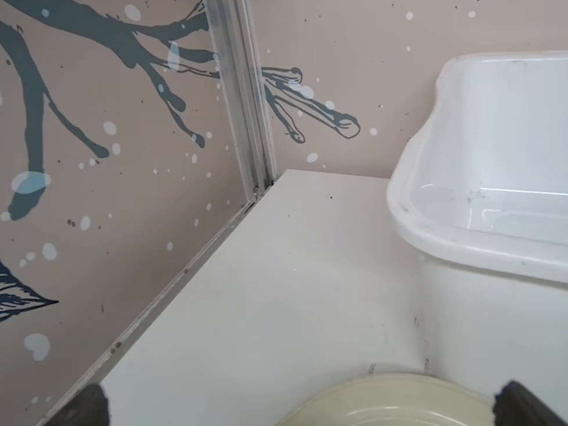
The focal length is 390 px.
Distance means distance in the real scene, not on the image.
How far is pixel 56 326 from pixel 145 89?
0.757 feet

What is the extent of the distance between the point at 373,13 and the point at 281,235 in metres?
0.264

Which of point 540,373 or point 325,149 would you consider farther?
point 325,149

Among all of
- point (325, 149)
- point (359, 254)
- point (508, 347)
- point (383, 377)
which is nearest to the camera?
point (508, 347)

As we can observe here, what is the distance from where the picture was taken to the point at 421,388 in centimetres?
25.6

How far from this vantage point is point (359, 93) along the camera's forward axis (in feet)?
1.615

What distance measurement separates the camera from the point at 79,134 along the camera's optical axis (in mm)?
365

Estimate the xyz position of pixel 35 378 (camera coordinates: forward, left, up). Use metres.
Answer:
(0.362, 0.214, -0.131)

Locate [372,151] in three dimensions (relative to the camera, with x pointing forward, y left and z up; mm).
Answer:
(524, -121, 80)

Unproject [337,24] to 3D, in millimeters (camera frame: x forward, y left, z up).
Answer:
(461, -66, 218)

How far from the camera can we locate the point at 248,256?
16.96 inches

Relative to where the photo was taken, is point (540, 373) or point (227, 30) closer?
point (540, 373)

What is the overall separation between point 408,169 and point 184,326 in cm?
24.2

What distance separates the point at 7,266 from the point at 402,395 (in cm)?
31.2

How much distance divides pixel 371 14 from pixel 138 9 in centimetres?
25.8

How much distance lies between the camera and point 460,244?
6.81 inches

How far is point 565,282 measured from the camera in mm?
170

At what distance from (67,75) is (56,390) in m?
0.267

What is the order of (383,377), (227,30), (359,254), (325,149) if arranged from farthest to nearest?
(325,149) → (227,30) → (359,254) → (383,377)

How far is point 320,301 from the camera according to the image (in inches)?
14.25

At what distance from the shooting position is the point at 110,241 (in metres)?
0.409

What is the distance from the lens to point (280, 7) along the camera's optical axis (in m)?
0.480

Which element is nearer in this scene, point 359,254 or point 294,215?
point 359,254
